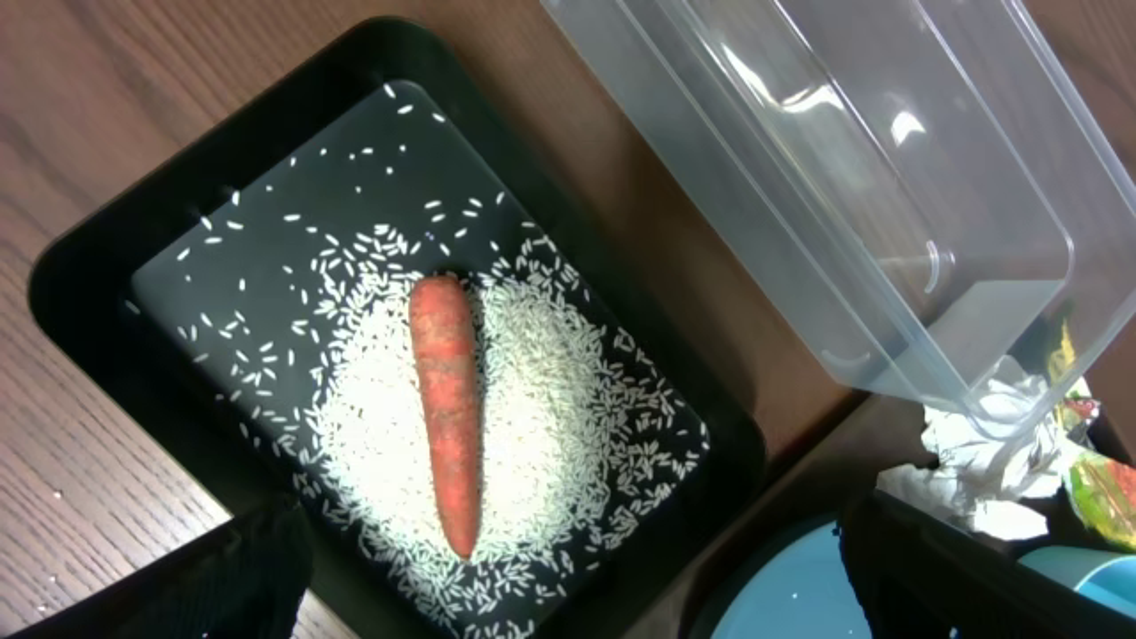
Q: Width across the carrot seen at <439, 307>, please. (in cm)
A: About 2.4 cm
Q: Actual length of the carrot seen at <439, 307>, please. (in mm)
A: About 128 mm
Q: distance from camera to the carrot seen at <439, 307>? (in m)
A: About 0.253 m
